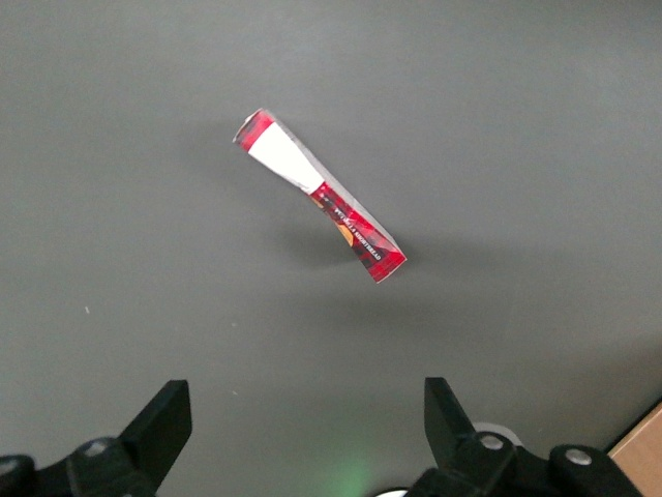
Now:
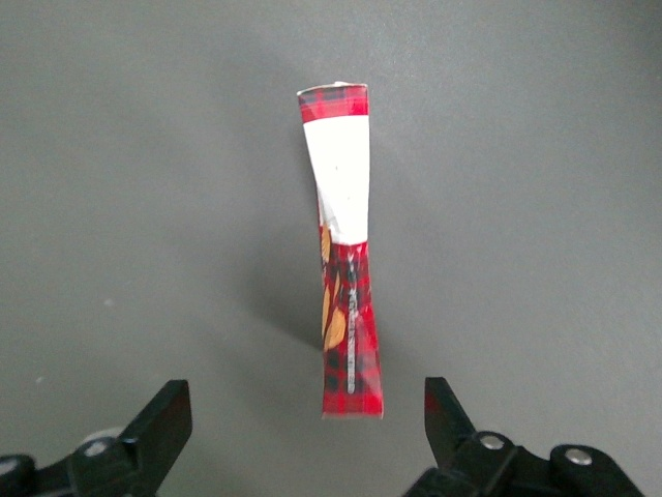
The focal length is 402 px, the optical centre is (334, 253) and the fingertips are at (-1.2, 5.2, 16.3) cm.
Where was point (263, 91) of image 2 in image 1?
[217, 148]
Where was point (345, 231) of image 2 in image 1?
[309, 185]
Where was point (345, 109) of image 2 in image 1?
[261, 128]
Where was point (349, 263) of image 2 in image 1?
[323, 198]
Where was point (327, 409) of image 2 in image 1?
[376, 278]
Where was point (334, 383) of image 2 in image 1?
[368, 261]
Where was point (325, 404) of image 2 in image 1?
[373, 276]
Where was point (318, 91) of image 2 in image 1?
[242, 131]
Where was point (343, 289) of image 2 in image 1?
[332, 213]
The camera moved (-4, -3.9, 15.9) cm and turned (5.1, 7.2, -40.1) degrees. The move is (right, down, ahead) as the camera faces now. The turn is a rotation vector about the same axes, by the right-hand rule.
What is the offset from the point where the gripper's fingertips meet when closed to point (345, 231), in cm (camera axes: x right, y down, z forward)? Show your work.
Same point in image 1: (309, 185)
Lens distortion: small
With the camera's turn undone = (309, 185) rotated by (-5.1, -7.2, 40.1) degrees = (300, 201)
Parallax in x = 300 - 345 = -45 px
Pixels from centre = 300 - 334 = -34 px
Depth = (focal length · move right - pixels from centre · move ahead) / parallax = (402 · (-4) - (-34) · 15.9) / (-45) = (-1608 - (-540.6)) / (-45) = -1067.4 / (-45) = 23.7 cm
Right of the camera = (x - centre x) · depth / focal length = (345 - 334) · 23.7 / 402 = 0.6 cm
Down from the camera = (y - centre y) · depth / focal length = (231 - 253) · 23.7 / 402 = -1.3 cm
From the fingertips = (right, down, depth) - fingertips = (0.6, -1.3, 23.7) - (-1.2, 5.2, 16.3) = (1.8, -6.5, 7.4) cm
Between the fingers? no
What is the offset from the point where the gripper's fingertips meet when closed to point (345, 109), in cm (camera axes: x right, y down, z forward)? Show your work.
Same point in image 1: (261, 128)
Lens distortion: small
With the camera's turn undone = (261, 128) rotated by (-5.1, -7.2, 40.1) degrees = (300, 128)
Parallax in x = 300 - 345 = -45 px
Pixels from centre = 300 - 334 = -34 px
Depth = (focal length · move right - pixels from centre · move ahead) / parallax = (402 · (-4) - (-34) · 15.9) / (-45) = (-1608 - (-540.6)) / (-45) = -1067.4 / (-45) = 23.7 cm
Right of the camera = (x - centre x) · depth / focal length = (345 - 334) · 23.7 / 402 = 0.6 cm
Down from the camera = (y - centre y) · depth / focal length = (109 - 253) · 23.7 / 402 = -8.5 cm
From the fingertips = (right, down, depth) - fingertips = (0.6, -8.5, 23.7) - (-1.2, 5.2, 16.3) = (1.8, -13.7, 7.4) cm
Between the fingers? no
